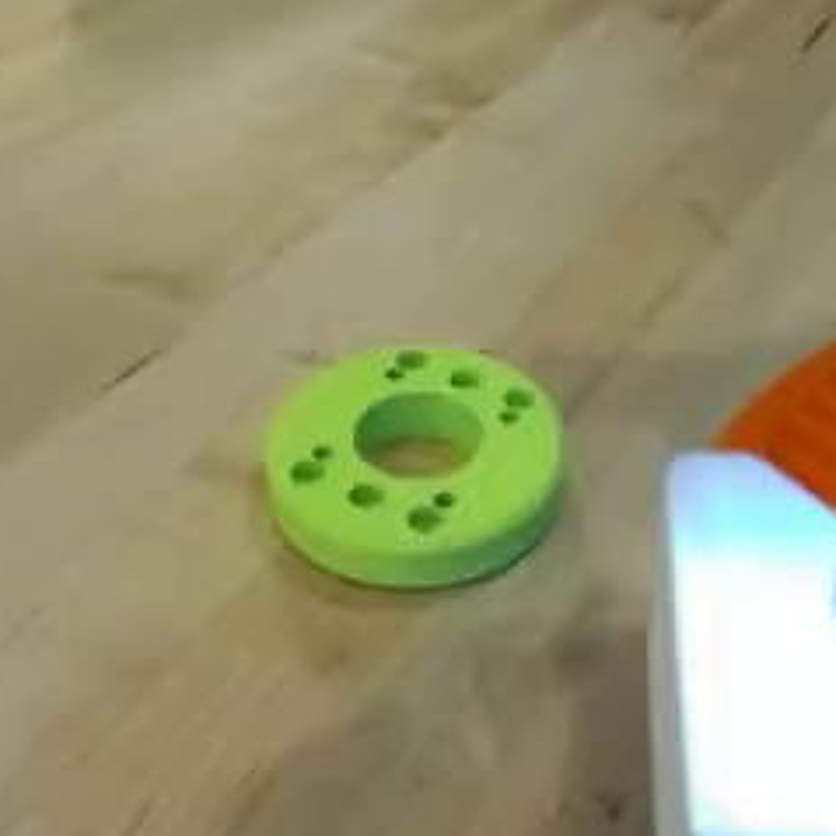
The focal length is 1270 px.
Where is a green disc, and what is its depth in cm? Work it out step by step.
Position in the image: (414, 442)
Endpoints: (267, 466), (561, 466)
Span in the image = 561 − 267 = 294 px
Real span ≈ 8.5 cm
Depth = focal length × real span / span in the image = 1270 × 8.5 / 294 = 36.7 cm
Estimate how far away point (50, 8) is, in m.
0.642
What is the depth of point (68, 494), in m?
0.379
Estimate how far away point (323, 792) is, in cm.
30.9
